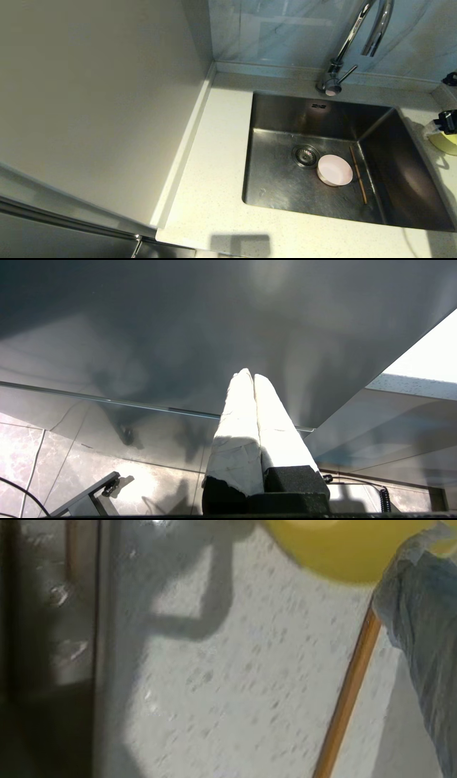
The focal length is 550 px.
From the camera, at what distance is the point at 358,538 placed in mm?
229

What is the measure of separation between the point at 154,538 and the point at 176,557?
1.3cm

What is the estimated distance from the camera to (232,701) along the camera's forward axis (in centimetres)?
26.3

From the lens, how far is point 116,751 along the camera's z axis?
0.246 metres

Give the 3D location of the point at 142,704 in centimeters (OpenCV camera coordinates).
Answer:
(-3.8, 2.4, 24.2)

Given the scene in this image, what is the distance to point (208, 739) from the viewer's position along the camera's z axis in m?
0.266

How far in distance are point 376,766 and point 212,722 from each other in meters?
0.112

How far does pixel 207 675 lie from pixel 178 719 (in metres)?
0.024

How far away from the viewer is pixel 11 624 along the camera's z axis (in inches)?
15.66

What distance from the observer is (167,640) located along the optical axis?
0.233 metres

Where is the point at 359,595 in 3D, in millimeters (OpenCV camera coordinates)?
(61, -26, 270)

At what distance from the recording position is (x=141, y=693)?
0.239 m

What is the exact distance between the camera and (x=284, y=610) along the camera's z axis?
0.255m

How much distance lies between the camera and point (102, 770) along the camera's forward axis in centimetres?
24.8

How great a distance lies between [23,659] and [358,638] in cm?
25.5

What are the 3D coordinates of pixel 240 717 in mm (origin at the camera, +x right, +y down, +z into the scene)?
(4, 32, 270)
